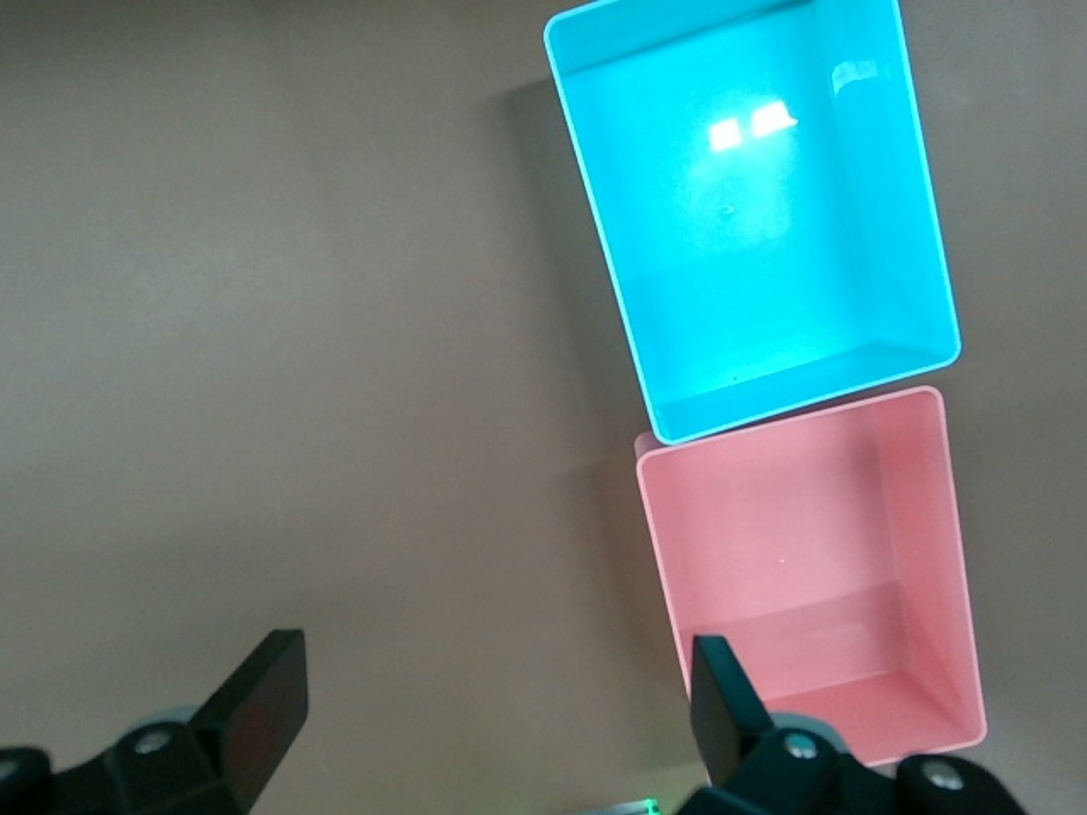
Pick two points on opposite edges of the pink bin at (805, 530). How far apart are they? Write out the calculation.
True size ≈ 25.4 cm
Edge pixels: (671, 615), (964, 564)
Size in the image = √((964 − 671)² + (615 − 564)²) = 297 px
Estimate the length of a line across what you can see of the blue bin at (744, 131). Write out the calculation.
True size ≈ 24.9 cm
Edge pixels: (600, 233), (920, 143)
Size in the image = √((920 − 600)² + (233 − 143)²) = 332 px
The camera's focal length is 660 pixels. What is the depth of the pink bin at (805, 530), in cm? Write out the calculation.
Depth = focal length × true size / size in the image = 660 × 25.4 / 297 = 56.4 cm
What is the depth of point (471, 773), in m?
0.672
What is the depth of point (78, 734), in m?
0.667
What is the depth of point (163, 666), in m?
0.653
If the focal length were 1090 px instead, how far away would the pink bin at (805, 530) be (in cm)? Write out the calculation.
Depth = focal length × true size / size in the image = 1090 × 25.4 / 297 = 93.2 cm
